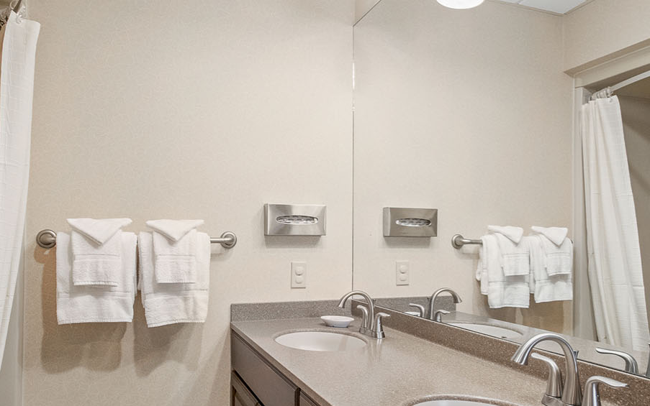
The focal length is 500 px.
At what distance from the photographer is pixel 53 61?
1.84 meters

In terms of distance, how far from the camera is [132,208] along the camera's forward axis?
1907 millimetres

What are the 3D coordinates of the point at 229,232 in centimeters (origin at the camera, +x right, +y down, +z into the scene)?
(-38, 12, 202)

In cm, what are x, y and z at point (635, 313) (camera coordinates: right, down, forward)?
(67, 24, 109)

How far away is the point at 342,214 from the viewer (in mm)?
2217

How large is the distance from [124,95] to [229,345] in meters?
1.06

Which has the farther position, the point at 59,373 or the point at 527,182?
the point at 59,373

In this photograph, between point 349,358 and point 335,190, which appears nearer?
point 349,358

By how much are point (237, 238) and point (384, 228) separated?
0.60 meters

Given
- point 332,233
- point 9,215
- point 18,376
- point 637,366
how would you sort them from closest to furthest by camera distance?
point 637,366 < point 9,215 < point 18,376 < point 332,233

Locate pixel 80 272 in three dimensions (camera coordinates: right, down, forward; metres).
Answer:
(-0.82, 0.24, 1.69)

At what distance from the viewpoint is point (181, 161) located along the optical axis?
6.51 feet

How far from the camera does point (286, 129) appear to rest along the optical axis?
214cm

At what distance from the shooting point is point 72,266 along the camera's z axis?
1.70 metres

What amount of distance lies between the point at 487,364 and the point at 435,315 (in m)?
0.37

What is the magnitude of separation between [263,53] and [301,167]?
0.50m

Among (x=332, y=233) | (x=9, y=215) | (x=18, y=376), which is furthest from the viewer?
(x=332, y=233)

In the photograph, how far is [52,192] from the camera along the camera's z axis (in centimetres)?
182

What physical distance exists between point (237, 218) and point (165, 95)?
0.55 metres

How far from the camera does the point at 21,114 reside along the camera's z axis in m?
1.33

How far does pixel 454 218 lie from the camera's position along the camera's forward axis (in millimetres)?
1693

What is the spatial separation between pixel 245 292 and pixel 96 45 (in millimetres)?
1103

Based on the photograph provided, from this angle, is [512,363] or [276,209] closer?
[512,363]
